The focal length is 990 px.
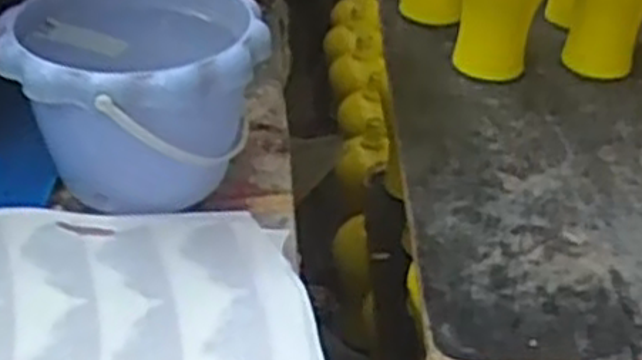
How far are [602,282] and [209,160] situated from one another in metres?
0.31

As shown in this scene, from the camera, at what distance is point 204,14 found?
653 mm

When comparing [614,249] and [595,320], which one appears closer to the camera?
[595,320]

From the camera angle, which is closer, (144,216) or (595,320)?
(144,216)

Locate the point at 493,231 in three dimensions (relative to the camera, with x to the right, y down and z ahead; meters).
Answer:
(0.135, 0.040, 0.768)

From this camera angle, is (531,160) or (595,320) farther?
(531,160)

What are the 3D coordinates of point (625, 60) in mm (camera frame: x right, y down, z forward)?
(378, -148, 1221)

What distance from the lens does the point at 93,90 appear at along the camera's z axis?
53.4 centimetres

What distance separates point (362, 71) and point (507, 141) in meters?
0.93

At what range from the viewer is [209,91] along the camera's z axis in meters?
0.56

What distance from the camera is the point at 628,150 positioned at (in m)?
0.92

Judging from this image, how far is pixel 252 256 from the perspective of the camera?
59.9cm

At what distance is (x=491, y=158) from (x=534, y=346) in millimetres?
260

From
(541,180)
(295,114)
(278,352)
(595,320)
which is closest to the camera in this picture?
(278,352)

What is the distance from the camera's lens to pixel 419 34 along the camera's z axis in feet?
3.58

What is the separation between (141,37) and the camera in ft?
2.20

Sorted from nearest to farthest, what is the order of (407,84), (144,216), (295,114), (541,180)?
(144,216) < (541,180) < (407,84) < (295,114)

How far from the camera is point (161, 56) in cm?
67.5

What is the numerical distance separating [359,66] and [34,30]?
1.23 m

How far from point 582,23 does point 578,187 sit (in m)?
0.34

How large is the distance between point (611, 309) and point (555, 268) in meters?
0.06

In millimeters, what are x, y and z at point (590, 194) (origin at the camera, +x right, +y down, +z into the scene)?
(228, 12, 831)

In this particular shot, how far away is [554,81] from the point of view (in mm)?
1014
